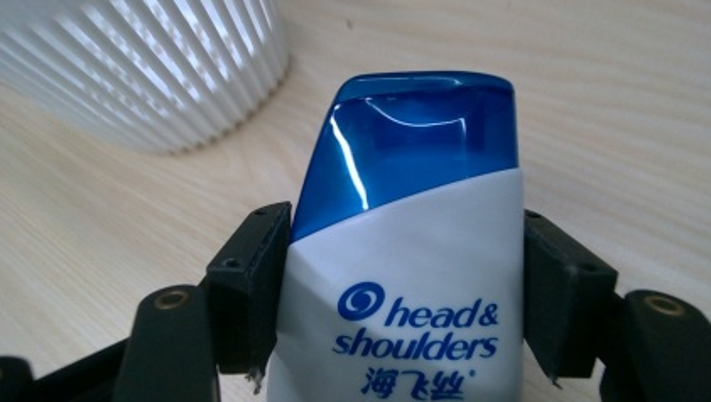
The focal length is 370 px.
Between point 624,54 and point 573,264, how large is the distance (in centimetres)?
15.8

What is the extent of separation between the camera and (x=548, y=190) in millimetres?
154

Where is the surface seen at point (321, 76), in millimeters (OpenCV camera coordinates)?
(-18, -66, 194)

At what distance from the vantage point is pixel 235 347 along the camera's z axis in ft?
0.23

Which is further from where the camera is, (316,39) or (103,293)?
(316,39)

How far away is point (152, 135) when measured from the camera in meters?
0.17

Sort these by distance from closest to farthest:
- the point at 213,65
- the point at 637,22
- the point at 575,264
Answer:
1. the point at 575,264
2. the point at 213,65
3. the point at 637,22

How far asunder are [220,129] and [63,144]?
9.9cm

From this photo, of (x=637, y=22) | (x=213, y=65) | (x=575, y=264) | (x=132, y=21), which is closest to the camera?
(x=575, y=264)

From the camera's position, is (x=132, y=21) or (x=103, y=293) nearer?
(x=132, y=21)

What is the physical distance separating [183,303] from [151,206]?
13.5 centimetres

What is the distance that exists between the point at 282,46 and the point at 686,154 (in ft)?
0.60

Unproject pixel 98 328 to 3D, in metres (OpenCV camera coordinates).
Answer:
(-0.112, 0.056, 0.159)

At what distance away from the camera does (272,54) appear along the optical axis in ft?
0.57

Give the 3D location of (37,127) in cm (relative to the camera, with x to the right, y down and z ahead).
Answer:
(-18.1, -4.2, 20.8)

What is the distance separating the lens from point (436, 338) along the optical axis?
0.07m

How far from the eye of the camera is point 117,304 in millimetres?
162

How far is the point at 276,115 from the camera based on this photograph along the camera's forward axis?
0.19 metres

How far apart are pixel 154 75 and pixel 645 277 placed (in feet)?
0.65

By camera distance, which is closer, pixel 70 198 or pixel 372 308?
pixel 372 308

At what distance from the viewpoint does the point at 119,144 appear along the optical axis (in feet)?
0.58

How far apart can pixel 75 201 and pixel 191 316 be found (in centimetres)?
17.1

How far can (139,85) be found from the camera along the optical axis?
5.44 inches
